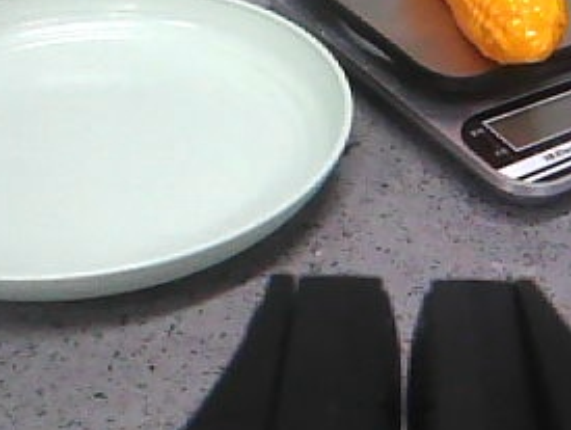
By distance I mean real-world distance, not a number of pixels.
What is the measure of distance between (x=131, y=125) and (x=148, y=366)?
0.125 m

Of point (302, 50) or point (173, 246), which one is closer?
point (173, 246)

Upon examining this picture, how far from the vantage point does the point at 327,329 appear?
0.105m

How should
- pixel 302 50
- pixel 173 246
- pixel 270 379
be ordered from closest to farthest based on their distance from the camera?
1. pixel 270 379
2. pixel 173 246
3. pixel 302 50

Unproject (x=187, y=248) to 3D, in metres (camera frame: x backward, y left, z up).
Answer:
(-0.321, 0.030, -0.010)

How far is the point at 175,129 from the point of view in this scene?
0.413m

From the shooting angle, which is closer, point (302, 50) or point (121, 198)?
point (121, 198)

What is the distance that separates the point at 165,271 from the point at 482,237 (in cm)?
11.5

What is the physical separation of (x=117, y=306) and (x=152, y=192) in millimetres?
55

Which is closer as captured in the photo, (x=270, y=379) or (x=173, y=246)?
(x=270, y=379)

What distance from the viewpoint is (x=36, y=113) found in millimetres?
422

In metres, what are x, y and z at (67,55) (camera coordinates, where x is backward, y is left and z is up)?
(-0.453, 0.094, 0.070)

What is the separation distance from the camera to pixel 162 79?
0.441 m

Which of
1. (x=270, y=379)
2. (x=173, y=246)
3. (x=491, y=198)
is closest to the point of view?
(x=270, y=379)

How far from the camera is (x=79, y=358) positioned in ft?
1.065

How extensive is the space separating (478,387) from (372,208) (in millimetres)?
284

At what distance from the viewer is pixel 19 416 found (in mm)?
309

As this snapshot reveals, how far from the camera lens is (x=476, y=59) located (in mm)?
410

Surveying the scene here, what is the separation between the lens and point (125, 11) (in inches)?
18.35

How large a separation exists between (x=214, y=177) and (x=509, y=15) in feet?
0.429

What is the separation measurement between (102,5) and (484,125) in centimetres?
18.6

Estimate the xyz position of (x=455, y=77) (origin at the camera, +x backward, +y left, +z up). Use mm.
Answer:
(-399, -68, 54)

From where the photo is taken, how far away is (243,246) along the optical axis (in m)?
0.339
